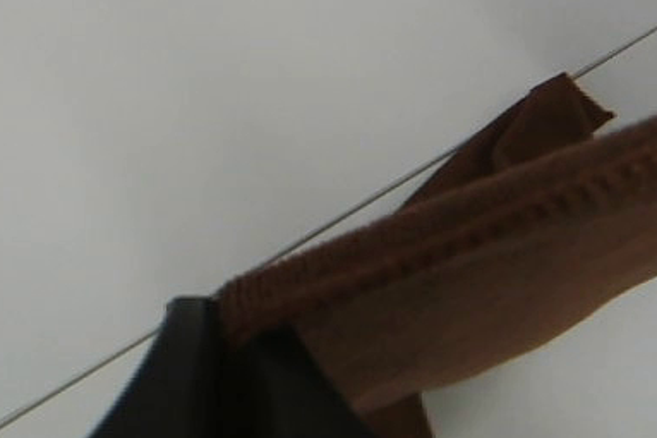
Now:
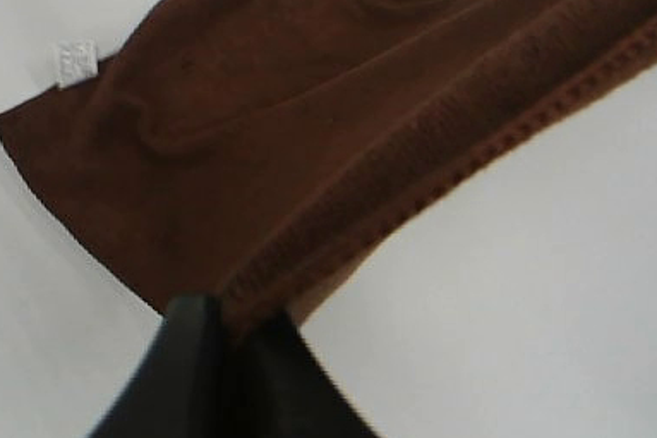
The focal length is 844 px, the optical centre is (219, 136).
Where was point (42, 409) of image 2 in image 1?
out of view
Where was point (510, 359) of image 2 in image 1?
out of view
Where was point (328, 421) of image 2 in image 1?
on the gripper
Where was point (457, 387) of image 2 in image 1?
out of view
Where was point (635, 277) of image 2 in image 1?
out of view
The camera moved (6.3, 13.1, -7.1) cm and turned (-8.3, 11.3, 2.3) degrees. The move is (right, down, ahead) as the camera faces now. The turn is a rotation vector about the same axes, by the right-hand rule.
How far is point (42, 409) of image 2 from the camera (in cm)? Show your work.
In image 1: out of view, so can't triangulate
Estimated depth ~ 45.3 cm
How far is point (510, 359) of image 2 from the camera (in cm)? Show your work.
In image 1: out of view, so can't triangulate
Estimated depth ~ 46.5 cm
